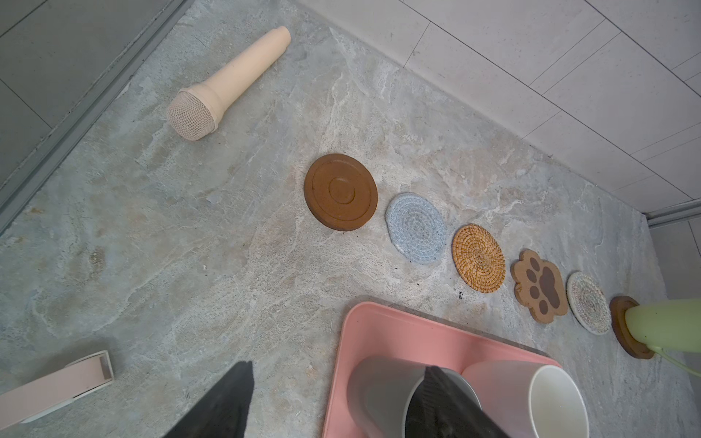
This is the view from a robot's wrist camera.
**Up-down offset from the TCP line to the pink tape dispenser at (x=57, y=382), per the wrist camera?
[A] up by 0.091 m [B] down by 0.091 m**
[B]

**What left-right shift would put the TCP in line with the pink tape dispenser at (x=57, y=382)?
[A] right by 0.214 m [B] left by 0.214 m**
[B]

**Along the line the hand is pointing, how far ahead of the fingertips does the pink tape dispenser at (x=57, y=382) lie?
[A] 0.088 m [B] 0.033 m [C] 0.020 m [D] 0.054 m**
[D]

